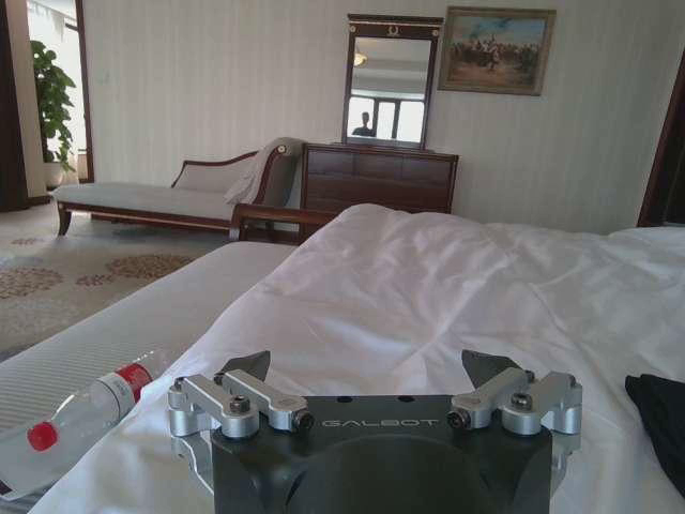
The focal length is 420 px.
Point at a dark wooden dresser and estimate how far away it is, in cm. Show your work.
Pixel: (344, 176)
Opposite edges: (303, 176), (454, 183)
Apparent size = sqrt((454 - 303)^2 + (183 - 176)^2) = 151 px
Actual size ≈ 112.6 cm
Distance = focal length * actual size / apparent size = 420 * 112.6 / 151 = 313.2 cm
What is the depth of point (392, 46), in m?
3.316
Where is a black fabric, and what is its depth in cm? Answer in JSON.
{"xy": [657, 396], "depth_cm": 44.2}
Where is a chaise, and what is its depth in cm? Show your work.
Pixel: (153, 208)
Opposite edges: (59, 227), (294, 175)
Apparent size = sqrt((294 - 59)^2 + (227 - 175)^2) = 241 px
Actual size ≈ 190.3 cm
Distance = focal length * actual size / apparent size = 420 * 190.3 / 241 = 331.6 cm
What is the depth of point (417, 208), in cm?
317.0
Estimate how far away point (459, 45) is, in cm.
328.2
